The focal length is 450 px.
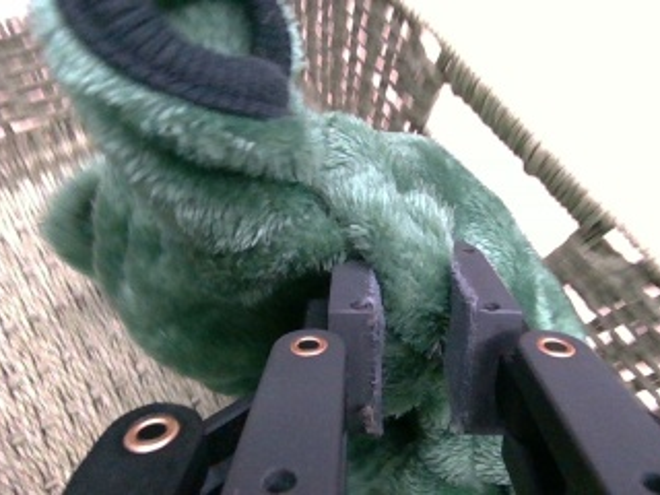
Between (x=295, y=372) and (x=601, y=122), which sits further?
(x=601, y=122)

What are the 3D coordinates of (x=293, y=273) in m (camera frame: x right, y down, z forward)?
(-0.007, 0.005, 0.092)

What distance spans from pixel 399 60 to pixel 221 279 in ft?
0.524

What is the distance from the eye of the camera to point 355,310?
7.6cm

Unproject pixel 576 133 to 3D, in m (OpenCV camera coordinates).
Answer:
(0.179, -0.083, 0.311)

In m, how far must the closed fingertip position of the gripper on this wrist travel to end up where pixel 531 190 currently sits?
0.212

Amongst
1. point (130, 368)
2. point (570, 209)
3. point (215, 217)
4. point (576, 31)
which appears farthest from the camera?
point (576, 31)

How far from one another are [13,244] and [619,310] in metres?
0.288

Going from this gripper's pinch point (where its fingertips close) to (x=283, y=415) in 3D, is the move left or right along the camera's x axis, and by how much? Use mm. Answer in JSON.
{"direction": "left", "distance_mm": 24}

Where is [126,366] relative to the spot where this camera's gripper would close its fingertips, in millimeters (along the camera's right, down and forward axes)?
(-116, 49, 110)

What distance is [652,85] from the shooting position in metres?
0.340

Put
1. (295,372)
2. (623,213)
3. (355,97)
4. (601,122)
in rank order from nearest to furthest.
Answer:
(295,372)
(355,97)
(623,213)
(601,122)

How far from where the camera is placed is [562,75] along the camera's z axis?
1.106 ft

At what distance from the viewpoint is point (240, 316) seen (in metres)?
0.097

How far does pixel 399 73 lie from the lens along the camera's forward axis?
212 mm

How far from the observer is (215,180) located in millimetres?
85

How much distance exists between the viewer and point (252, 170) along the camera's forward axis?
8.5 cm

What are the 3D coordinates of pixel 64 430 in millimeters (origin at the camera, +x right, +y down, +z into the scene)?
(-118, 82, 209)

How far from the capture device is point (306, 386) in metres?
0.061

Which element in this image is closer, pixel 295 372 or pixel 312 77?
pixel 295 372

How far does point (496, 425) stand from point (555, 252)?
0.388ft

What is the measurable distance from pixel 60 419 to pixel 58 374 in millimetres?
21

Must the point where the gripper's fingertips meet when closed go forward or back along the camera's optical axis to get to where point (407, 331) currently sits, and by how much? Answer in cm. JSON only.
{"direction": "back", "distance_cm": 2.1}

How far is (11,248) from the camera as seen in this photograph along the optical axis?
246mm

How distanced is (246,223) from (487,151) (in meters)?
0.253

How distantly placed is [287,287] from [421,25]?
0.141m

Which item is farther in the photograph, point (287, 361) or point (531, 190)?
point (531, 190)
